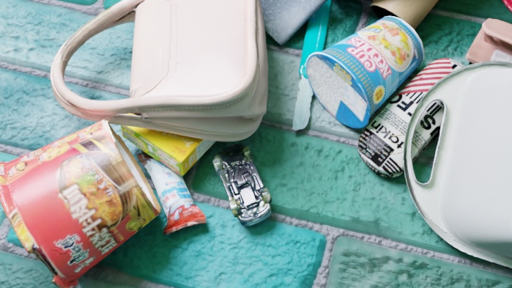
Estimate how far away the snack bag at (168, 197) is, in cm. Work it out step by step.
Opposite edges: (142, 152), (170, 233)
True span ≈ 9.1 cm
Apparent span = √((170 - 142)² + (233 - 152)²) = 86 px
Focal length ≈ 670 px
Distance from the camera = focal length × true span / apparent span = 670 × 9.1 / 86 = 70.9 cm
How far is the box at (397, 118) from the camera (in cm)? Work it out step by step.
Opposite edges: (460, 63), (369, 167)
True span ≈ 15.3 cm
Apparent span = √((460 - 369)² + (167 - 63)²) = 138 px
Distance from the camera = focal length × true span / apparent span = 670 × 15.3 / 138 = 74.3 cm
